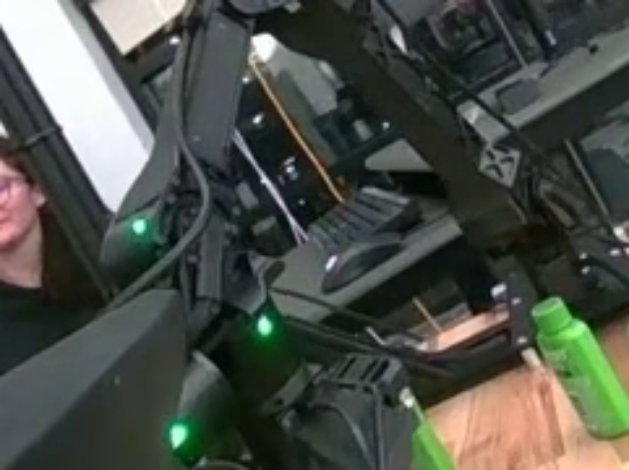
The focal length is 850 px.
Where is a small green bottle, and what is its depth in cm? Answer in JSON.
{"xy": [570, 345], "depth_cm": 54.7}
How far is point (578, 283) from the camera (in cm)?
73.9
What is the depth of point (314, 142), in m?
3.540
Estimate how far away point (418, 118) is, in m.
0.683
